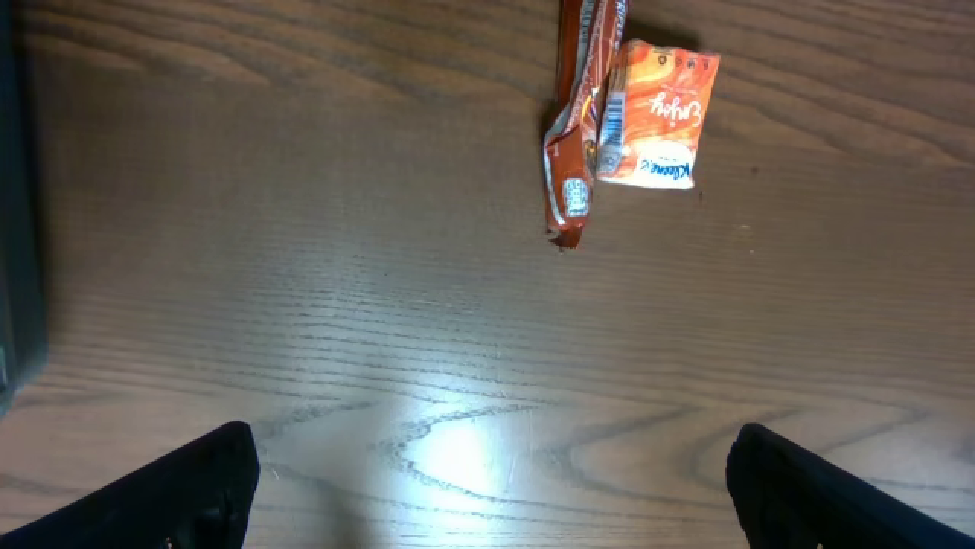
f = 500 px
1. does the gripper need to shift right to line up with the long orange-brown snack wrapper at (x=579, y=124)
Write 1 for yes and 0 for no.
1
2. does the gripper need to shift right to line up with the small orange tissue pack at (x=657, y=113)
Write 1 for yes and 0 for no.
1
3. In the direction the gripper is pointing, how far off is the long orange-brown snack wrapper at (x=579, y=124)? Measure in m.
0.192m
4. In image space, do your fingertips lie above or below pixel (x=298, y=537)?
above
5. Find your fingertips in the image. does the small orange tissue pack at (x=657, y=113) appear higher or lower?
higher
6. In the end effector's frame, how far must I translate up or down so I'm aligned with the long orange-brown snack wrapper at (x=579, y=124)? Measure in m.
up by 0.030m
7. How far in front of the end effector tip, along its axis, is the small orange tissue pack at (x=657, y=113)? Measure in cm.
20.0cm
